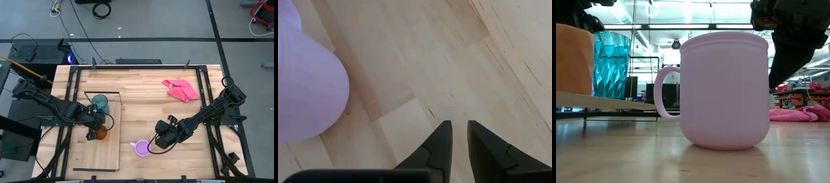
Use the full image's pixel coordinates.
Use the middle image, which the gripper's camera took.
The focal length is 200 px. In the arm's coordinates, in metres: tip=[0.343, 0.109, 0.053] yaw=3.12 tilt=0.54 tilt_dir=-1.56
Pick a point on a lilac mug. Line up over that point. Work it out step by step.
Lilac mug: pixel (288, 88)
Spot straight below the gripper: (456, 128)
Error right in the picture ≈ -0.091 m
Error up in the picture ≈ 0.020 m
Picture right, in the arm's axes = (cos(yaw), sin(yaw)) = (cos(3.12), sin(3.12)) = (-1.000, 0.022)
Picture up, in the arm's axes = (-sin(yaw), cos(yaw)) = (-0.022, -1.000)
Move = error right × picture right + error up × picture up = -0.091 × (-1.000, 0.022) + 0.020 × (-0.022, -1.000) = (0.091, -0.022) m
Target = tip + move = (0.343, 0.109) + (0.091, -0.022) = (0.434, 0.087) m
Distance to move = √(0.091² + (-0.022)²) = 0.094 m
Lined up before moving (within 0.02 m)? 0.094 ≥ 0.02, so no
